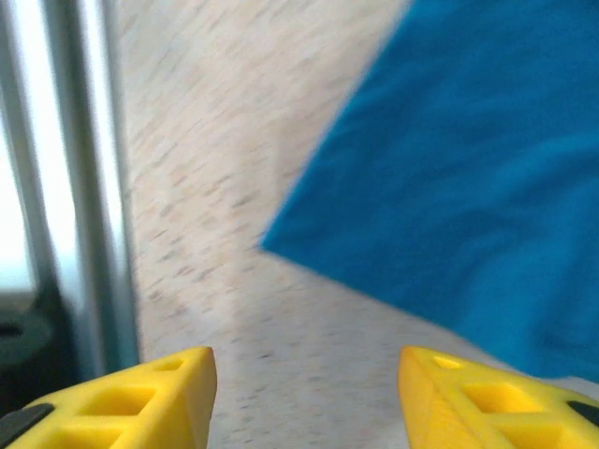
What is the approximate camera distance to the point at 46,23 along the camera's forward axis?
120 millimetres

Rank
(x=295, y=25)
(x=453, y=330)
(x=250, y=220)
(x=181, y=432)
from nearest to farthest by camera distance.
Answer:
(x=181, y=432) < (x=295, y=25) < (x=250, y=220) < (x=453, y=330)

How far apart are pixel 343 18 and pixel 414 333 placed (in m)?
0.150

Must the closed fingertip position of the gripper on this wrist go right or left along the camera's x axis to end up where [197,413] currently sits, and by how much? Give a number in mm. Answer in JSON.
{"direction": "left", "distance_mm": 24}

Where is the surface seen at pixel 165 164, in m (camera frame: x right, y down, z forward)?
(-0.052, -0.025, 0.140)

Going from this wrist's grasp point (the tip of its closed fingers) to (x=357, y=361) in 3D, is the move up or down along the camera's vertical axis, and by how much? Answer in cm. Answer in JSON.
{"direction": "down", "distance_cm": 3.5}

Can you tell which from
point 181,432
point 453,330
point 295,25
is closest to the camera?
point 181,432

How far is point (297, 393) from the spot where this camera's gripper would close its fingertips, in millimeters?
112

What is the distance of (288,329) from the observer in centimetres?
17.7

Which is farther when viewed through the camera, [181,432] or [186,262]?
[186,262]

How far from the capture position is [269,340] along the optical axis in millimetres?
177

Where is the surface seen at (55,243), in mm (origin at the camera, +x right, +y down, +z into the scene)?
(-98, 6, 146)

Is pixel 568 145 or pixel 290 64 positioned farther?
pixel 568 145

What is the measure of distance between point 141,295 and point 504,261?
0.560ft

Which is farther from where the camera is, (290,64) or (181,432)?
(290,64)

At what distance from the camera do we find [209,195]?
147 mm

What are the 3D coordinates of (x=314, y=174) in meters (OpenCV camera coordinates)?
(0.005, -0.022, 0.151)

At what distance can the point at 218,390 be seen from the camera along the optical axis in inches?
7.20

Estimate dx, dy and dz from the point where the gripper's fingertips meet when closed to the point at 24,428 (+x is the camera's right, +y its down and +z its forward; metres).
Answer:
(-0.045, -0.003, -0.036)

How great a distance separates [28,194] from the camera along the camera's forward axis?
13.7 centimetres

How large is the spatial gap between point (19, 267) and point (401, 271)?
0.164 meters

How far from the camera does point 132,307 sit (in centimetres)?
16.1

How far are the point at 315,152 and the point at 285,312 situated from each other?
7.6 cm

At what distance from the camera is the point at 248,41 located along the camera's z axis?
0.130 metres

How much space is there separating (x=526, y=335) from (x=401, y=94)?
149mm

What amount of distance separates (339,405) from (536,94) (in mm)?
178

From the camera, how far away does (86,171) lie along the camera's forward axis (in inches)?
5.43
